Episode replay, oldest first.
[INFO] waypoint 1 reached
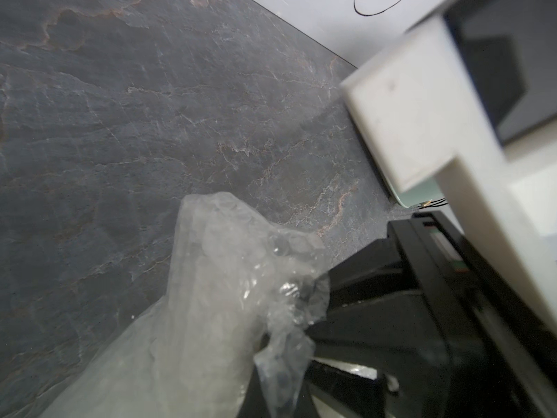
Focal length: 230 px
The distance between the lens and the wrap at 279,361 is 8 cm.
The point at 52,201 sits 13 cm from the camera.
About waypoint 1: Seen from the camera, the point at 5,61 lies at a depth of 13 cm.
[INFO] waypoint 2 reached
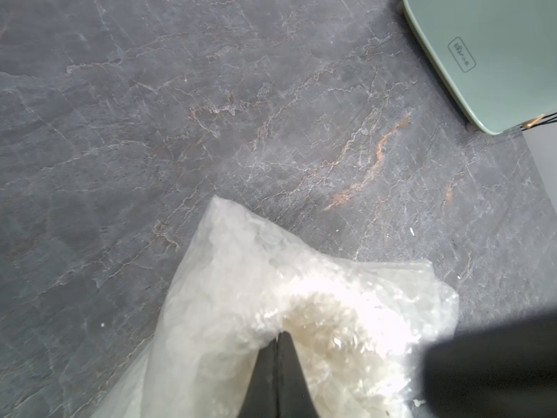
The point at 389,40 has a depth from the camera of 31 cm.
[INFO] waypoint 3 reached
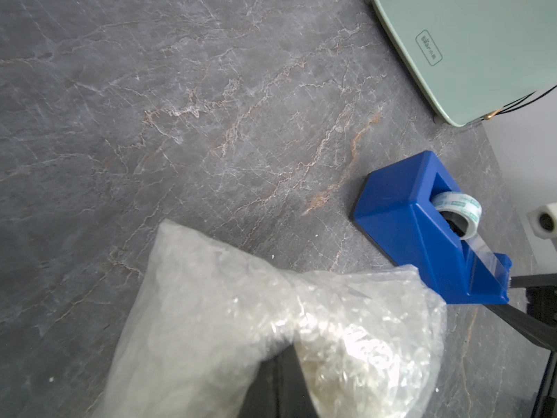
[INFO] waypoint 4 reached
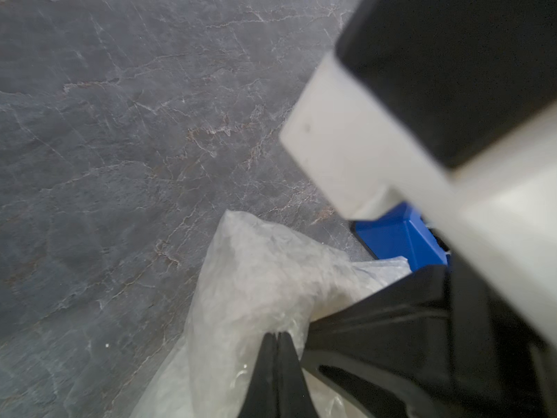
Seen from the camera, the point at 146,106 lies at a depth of 17 cm.
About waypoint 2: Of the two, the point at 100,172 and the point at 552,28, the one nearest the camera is the point at 100,172.
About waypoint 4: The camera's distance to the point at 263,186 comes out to 21 cm.
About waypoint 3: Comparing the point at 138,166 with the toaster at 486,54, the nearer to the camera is the point at 138,166.
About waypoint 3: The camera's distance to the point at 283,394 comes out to 6 cm.
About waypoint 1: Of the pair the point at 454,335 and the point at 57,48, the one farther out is the point at 57,48.
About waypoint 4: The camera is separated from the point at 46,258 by 13 cm.
